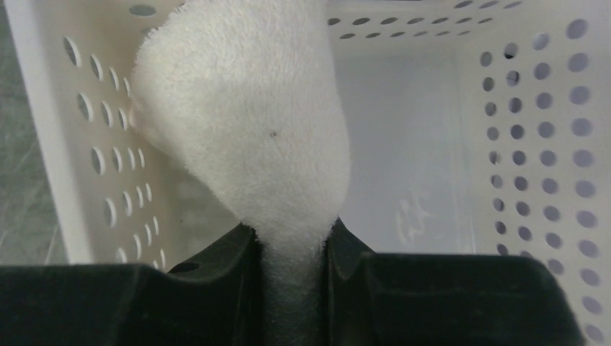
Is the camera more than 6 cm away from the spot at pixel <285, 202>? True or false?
True
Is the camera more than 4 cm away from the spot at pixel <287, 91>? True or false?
True
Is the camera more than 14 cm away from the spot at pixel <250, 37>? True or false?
False
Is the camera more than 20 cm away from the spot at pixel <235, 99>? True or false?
False
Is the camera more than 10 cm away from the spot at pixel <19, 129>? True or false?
True
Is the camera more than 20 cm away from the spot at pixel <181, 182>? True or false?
False
